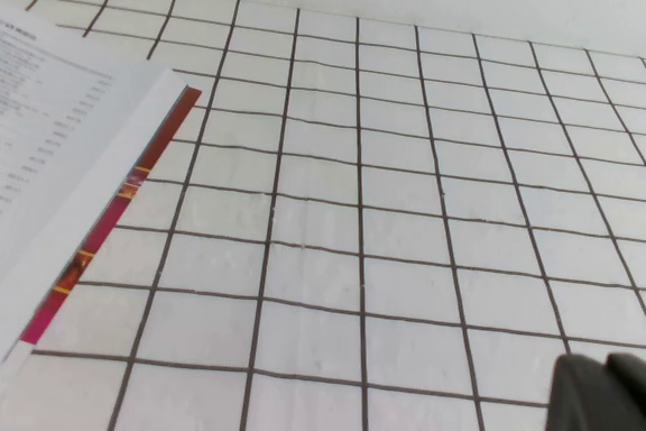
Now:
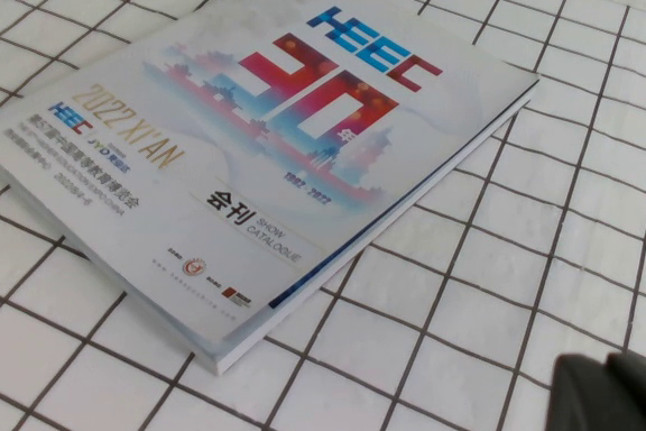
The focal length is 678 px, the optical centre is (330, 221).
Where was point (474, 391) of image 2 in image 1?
[205, 407]
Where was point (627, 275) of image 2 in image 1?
[349, 242]
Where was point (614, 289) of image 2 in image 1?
[339, 258]
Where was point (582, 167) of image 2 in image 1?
[284, 153]
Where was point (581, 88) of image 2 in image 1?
[268, 84]
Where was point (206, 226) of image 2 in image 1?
out of view
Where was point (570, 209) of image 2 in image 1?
[279, 193]
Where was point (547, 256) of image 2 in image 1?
[264, 243]
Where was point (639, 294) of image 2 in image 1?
[365, 257]
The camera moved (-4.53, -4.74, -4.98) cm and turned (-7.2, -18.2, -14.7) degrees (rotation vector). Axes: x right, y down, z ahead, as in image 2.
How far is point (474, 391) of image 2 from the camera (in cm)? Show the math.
In image 1: (205, 407)
Lens distortion: small
Without the rotation = (205, 407) rotated by (7.2, 18.2, 14.7) degrees = (390, 307)
Parallax in x = 390 − 474 = -84 px
Pixels from centre = 390 − 330 = 60 px
Depth = (focal length × move right − pixels from centre × move ahead) ÷ parallax = (678 × (-4.53) − 60 × (-4.98)) ÷ (-84) = (-3071.34 − (-298.8)) ÷ (-84) = -2772.54 ÷ (-84) = 33.0 cm
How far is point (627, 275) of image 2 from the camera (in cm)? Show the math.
In image 1: (349, 242)
Lens distortion: small
Without the rotation = (349, 242) rotated by (7.2, 18.2, 14.7) degrees = (577, 189)
Parallax in y = 189 − 275 = -86 px
Pixels from centre = 189 − 221 = -32 px
Depth = (focal length × move down − pixels from centre × move ahead) ÷ parallax = (678 × (-4.74) − (-32) × (-4.98)) ÷ (-86) = (-3213.72 − 159.36) ÷ (-86) = -3373.08 ÷ (-86) = 39.2 cm
